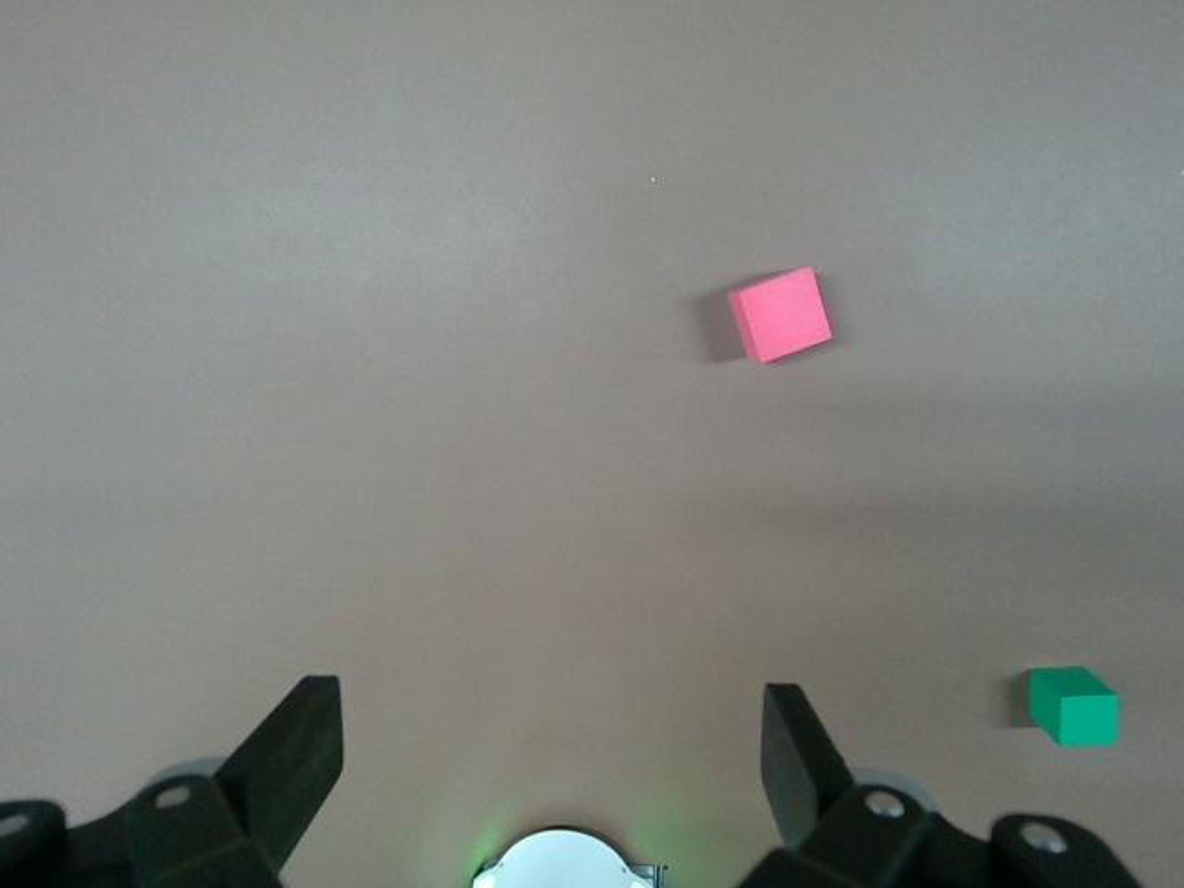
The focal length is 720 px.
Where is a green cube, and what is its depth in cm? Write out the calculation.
Position in the image: (1070, 703)
Edge pixels: (1073, 666), (1073, 744)
Size in the image = 744 − 666 = 78 px
Real size ≈ 7.0 cm
Distance = focal length × real size / size in the image = 720 × 7.0 / 78 = 64.6 cm
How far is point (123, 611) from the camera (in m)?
0.702
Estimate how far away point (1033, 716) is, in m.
0.674
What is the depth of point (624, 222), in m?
0.607
